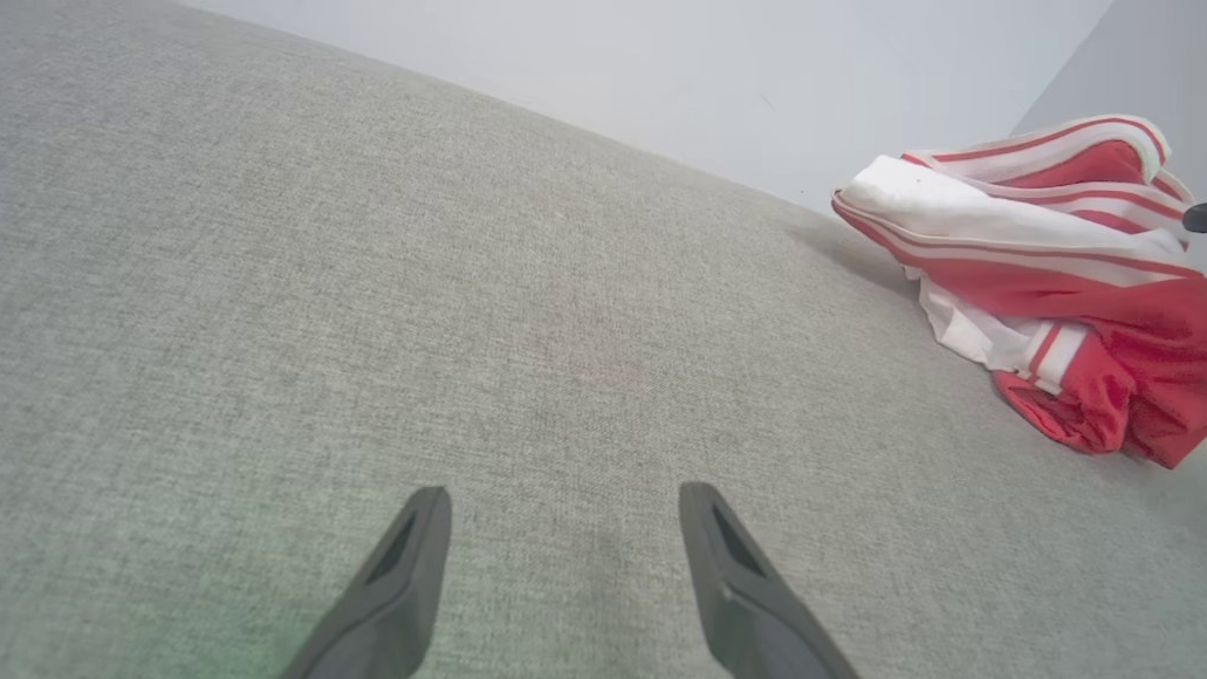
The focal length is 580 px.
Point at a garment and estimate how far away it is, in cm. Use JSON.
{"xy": [1029, 220], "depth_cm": 24.4}
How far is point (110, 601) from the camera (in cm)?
10.4
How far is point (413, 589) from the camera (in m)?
0.081
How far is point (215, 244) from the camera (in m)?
0.165
